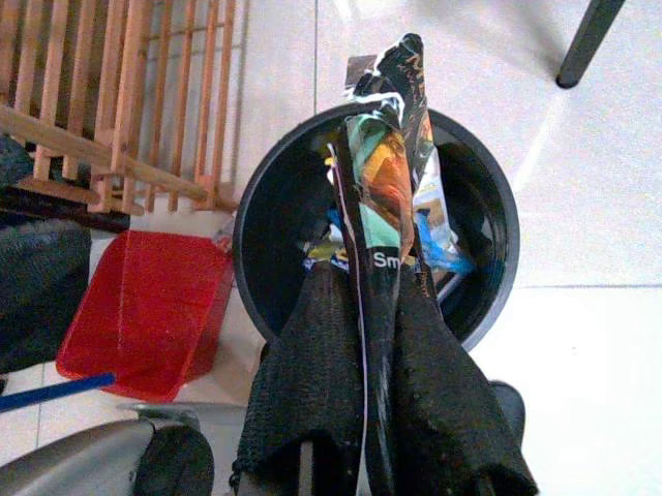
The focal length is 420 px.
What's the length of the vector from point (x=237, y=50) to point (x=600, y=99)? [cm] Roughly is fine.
58
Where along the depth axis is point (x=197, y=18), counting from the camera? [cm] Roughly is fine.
75
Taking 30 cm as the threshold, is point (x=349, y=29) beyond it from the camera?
yes
